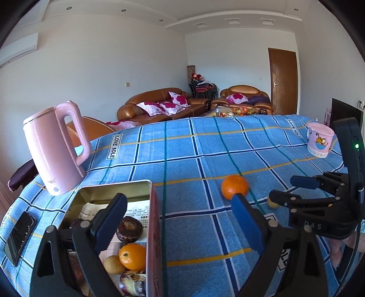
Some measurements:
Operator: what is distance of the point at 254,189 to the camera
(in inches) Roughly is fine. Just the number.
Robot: 9
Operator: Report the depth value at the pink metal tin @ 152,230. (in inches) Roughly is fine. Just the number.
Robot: 6
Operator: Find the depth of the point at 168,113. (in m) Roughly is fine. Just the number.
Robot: 2.35
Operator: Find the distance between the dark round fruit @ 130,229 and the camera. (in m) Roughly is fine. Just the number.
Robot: 0.16
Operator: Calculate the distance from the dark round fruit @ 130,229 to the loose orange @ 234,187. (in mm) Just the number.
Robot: 165
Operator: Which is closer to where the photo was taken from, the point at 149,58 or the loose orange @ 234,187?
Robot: loose orange @ 234,187
